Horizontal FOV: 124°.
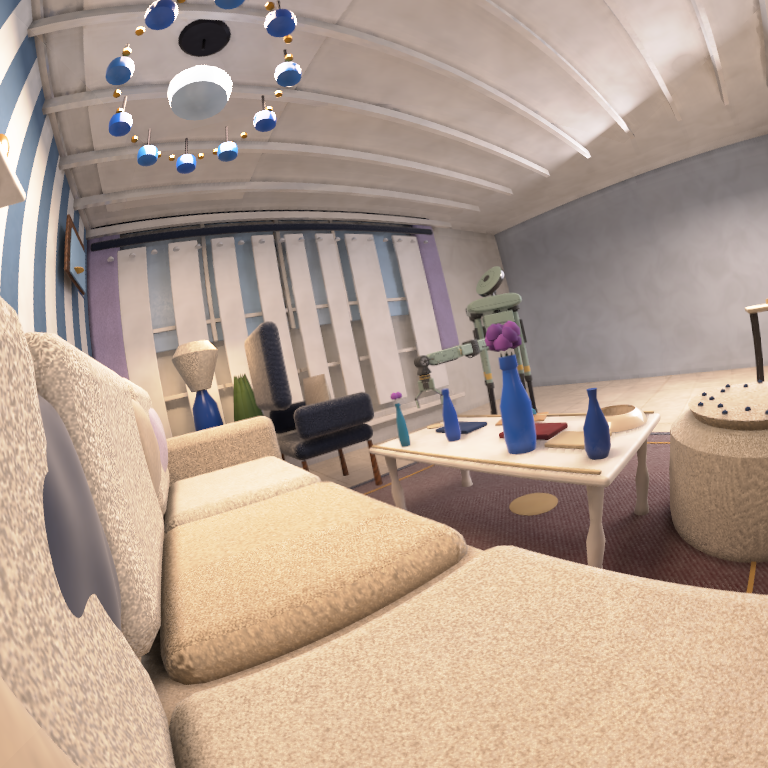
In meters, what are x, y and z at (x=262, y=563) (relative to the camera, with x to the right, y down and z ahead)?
(-0.231, 0.341, 0.590)

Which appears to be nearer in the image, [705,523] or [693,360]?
[705,523]

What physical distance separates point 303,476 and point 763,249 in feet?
17.233

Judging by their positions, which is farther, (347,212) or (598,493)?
(347,212)

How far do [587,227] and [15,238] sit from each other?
598.8cm

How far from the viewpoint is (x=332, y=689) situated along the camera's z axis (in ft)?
0.896

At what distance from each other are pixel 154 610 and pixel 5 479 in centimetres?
37.8

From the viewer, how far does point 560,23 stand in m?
1.177

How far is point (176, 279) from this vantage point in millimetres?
2836

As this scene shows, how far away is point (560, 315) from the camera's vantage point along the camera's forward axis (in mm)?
5050

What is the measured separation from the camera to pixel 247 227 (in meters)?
3.190

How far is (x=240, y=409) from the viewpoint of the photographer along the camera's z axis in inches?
109.24

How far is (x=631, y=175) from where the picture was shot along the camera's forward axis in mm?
3401

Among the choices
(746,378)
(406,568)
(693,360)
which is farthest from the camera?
(693,360)

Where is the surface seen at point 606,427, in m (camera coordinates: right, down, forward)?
(0.680, 0.133, 0.936)

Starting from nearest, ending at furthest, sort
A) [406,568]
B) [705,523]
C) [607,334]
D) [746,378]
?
[406,568], [705,523], [746,378], [607,334]

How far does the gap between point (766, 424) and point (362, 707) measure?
1.266m

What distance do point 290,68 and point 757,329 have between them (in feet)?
10.528

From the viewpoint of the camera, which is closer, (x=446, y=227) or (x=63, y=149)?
(x=63, y=149)

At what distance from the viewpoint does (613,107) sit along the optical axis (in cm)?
202.1

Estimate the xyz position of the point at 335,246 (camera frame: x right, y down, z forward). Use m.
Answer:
(-0.560, -1.586, 3.874)

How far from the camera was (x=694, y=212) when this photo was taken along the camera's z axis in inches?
114.12

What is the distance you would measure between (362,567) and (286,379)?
1.837 meters
